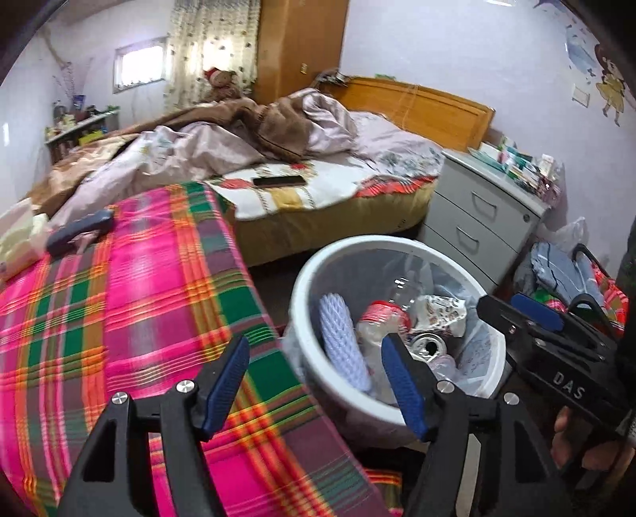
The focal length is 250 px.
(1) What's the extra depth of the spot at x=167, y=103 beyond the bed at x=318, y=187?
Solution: My estimate is 37.0 inches.
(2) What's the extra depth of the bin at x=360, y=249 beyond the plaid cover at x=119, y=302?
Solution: My estimate is 4.3 inches.
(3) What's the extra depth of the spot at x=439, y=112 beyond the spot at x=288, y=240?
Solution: My estimate is 10.1 inches.
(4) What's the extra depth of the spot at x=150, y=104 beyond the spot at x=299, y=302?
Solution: My estimate is 53.3 inches.
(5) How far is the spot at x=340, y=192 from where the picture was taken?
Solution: It's 27.0 inches away.
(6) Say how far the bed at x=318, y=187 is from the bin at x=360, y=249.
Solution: Straight line: 17.7 inches.
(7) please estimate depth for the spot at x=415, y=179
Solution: 32.2 inches from the camera.
